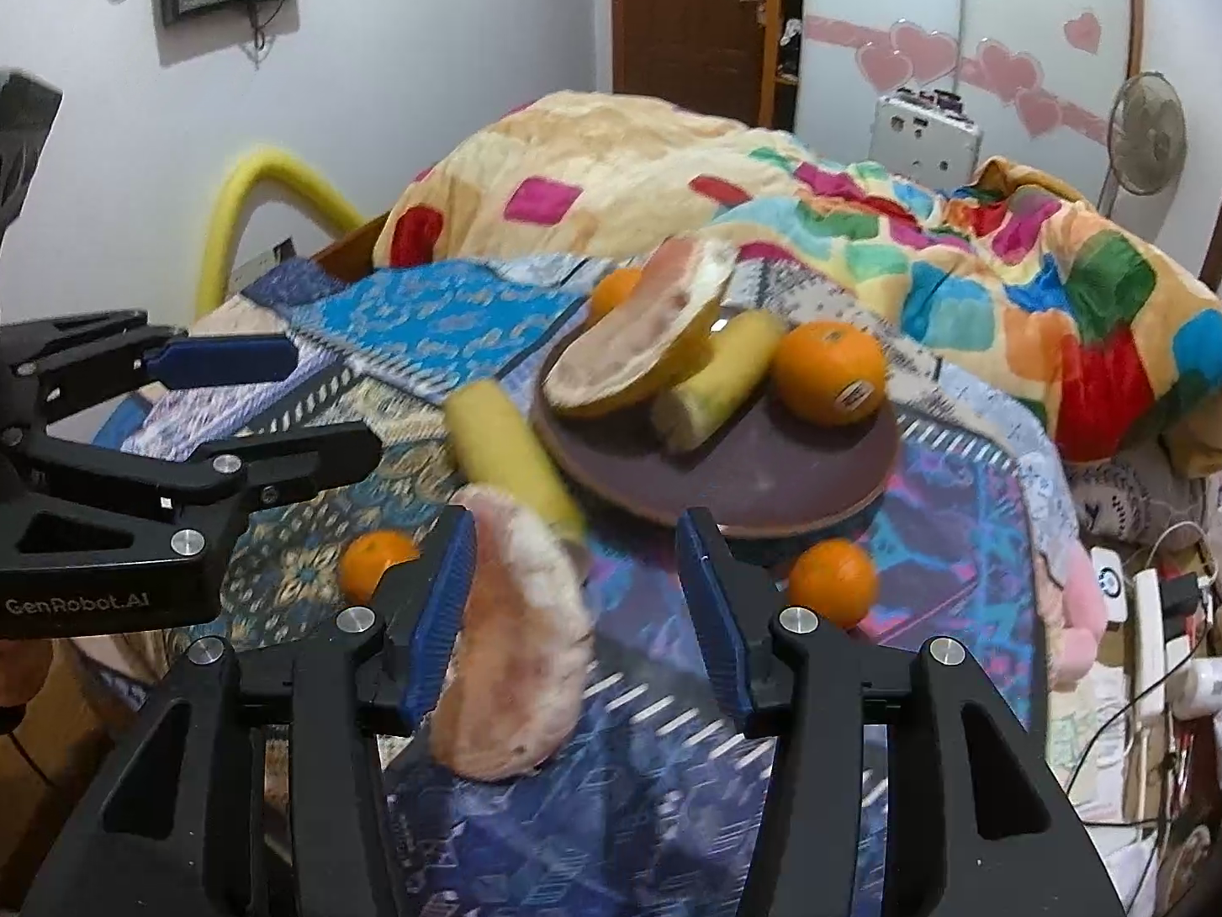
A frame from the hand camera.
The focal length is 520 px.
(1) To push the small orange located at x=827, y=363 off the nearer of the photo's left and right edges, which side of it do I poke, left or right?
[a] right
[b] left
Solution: b
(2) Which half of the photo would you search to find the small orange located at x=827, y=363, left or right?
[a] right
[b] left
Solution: a
